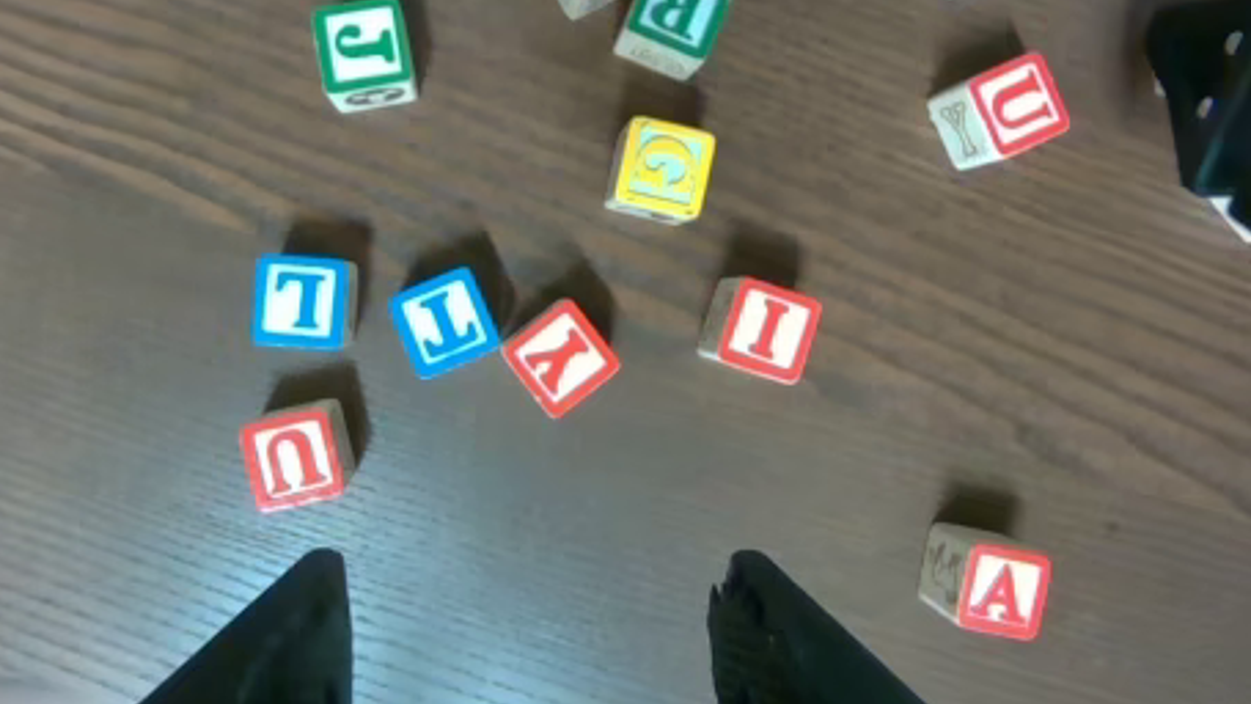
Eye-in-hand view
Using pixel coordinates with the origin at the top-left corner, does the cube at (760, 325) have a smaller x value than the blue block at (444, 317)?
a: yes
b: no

b

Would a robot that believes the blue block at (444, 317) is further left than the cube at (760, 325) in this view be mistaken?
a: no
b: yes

a

